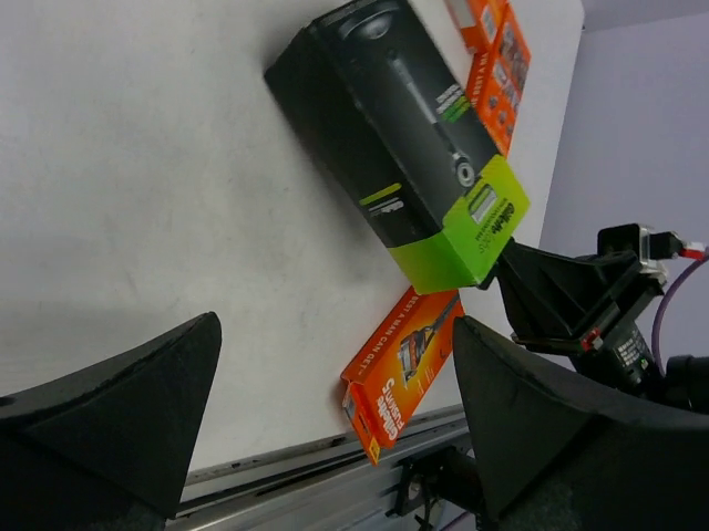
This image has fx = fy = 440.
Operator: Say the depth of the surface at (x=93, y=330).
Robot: Estimated at 21.5 cm.
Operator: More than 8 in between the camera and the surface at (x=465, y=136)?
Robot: Yep
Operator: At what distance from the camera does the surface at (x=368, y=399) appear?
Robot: It's 37.5 cm away.
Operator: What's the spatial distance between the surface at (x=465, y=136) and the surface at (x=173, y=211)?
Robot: Somewhere around 18.7 cm.
